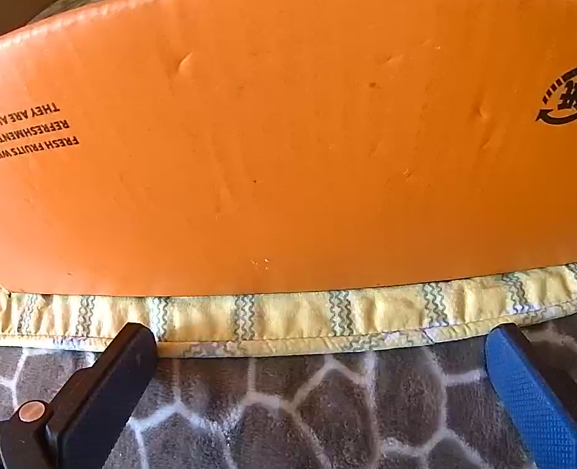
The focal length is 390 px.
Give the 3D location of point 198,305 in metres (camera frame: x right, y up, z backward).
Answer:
(-0.028, -0.022, -0.116)

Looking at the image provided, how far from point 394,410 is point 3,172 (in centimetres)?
11.1

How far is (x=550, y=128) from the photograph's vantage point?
57 millimetres

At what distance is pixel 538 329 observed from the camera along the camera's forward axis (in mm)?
102

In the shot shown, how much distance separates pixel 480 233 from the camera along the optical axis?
0.287 feet

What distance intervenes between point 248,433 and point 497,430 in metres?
0.068

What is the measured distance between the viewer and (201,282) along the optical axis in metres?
0.108

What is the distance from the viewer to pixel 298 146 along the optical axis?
6.4cm

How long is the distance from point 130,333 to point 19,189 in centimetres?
5.0

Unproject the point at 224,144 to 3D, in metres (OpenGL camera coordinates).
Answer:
(-0.011, 0.015, -0.063)

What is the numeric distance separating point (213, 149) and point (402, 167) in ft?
0.110

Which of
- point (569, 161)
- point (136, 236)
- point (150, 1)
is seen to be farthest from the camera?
point (136, 236)

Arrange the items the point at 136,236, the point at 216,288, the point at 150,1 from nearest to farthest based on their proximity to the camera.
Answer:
the point at 150,1 → the point at 136,236 → the point at 216,288

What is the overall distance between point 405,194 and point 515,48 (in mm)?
36

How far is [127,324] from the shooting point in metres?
0.105

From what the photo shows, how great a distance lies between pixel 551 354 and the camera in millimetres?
96

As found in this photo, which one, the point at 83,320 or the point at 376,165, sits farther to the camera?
the point at 83,320

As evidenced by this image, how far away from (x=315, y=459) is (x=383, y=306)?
4.8 centimetres

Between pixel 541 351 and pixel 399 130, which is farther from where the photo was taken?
pixel 541 351

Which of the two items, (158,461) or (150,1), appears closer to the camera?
(150,1)

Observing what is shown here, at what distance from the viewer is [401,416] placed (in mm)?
94

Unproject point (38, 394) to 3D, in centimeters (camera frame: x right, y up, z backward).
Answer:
(-8.5, -5.4, -10.4)

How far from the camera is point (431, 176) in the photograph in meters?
0.070
